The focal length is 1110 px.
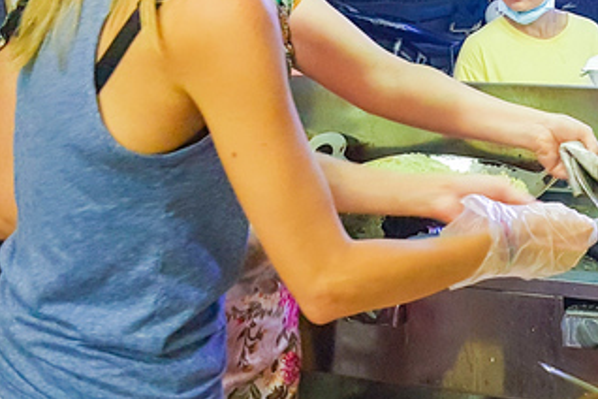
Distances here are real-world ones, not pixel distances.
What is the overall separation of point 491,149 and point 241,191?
1.77 m

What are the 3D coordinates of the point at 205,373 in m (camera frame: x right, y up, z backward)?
(-0.13, -0.24, -1.63)

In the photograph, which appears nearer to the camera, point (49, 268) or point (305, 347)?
point (49, 268)

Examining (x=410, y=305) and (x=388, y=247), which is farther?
(x=410, y=305)

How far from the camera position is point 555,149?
259cm

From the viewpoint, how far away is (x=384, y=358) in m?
2.72

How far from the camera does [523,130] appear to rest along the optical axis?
8.56 feet

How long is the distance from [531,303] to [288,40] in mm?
807

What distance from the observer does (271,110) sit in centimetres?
139

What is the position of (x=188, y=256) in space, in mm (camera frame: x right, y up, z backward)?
(-147, -76, -1549)

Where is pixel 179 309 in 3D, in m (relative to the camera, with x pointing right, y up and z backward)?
(-0.16, -0.15, -1.57)

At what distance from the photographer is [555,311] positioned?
8.14 feet

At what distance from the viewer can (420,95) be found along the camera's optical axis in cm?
255

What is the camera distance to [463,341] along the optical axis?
2.62 meters

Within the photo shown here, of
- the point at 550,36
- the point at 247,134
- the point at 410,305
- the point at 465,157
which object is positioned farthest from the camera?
the point at 550,36

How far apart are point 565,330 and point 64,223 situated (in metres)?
1.30

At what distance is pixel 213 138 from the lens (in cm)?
144

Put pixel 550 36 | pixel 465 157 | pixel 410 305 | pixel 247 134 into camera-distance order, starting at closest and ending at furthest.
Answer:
pixel 247 134 < pixel 410 305 < pixel 465 157 < pixel 550 36

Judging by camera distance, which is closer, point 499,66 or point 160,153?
point 160,153

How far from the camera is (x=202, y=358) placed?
63.7 inches

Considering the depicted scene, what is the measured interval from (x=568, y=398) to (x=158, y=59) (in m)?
1.49

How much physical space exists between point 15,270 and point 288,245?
46 centimetres

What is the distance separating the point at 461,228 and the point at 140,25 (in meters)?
0.61
